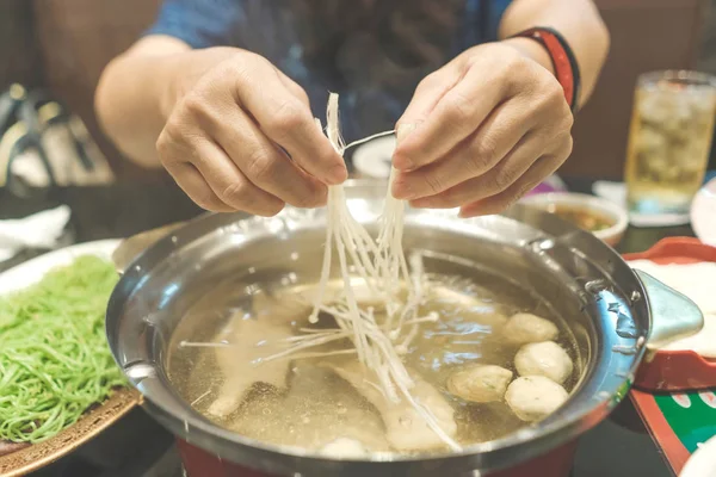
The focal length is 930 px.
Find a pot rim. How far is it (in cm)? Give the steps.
Position in the image: (469, 456)
Opposite edges: (111, 346), (617, 398)
Size in pixels = sqrt((617 - 111)**2 + (398 - 346)**2) = 509 px
Physical size ~ 23.7 cm
Depth = focal length * physical size / size in pixels = 930 * 23.7 / 509 = 43.3 cm
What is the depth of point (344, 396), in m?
0.529
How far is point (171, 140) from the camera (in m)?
0.529
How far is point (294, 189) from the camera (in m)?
0.517
